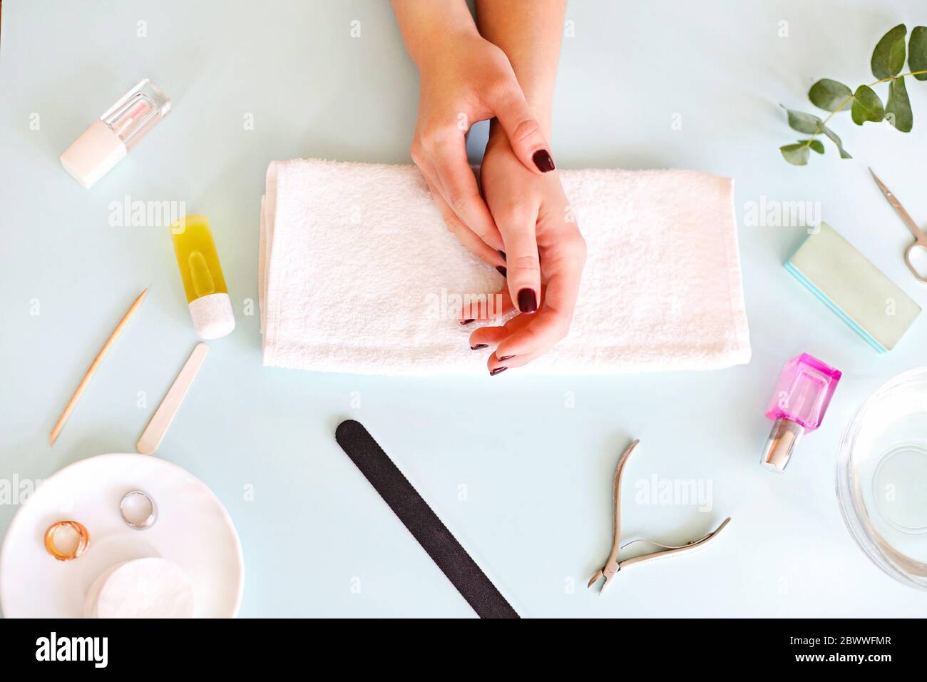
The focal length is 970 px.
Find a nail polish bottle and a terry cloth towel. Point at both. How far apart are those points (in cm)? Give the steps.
Nail polish bottle: pixel (797, 406), depth ≈ 65.5 cm
Terry cloth towel: pixel (418, 274), depth ≈ 63.5 cm
Difference across the image ≈ 27.0 cm
Depth difference = 65.5 − 63.5 = 2.0 cm
Straight-line distance = √(difference across the image² + depth difference²) = √(27.0² + 2.0²) = 27.1 cm
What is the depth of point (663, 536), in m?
0.645
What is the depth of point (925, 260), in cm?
69.0
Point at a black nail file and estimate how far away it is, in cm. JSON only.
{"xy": [422, 521], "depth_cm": 62.9}
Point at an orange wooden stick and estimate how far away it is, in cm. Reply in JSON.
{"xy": [93, 369], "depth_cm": 61.9}
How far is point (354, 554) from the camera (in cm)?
62.6
